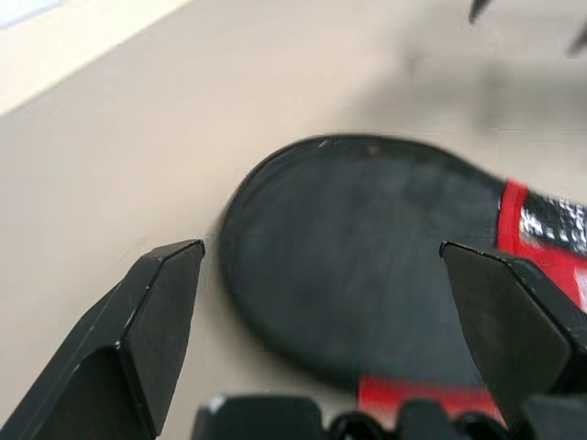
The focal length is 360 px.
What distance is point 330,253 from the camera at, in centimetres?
19.8 cm
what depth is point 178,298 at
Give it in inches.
3.2 in
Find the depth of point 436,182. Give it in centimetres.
22.4 cm
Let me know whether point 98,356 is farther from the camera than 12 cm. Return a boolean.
false
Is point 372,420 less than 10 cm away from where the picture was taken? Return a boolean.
true
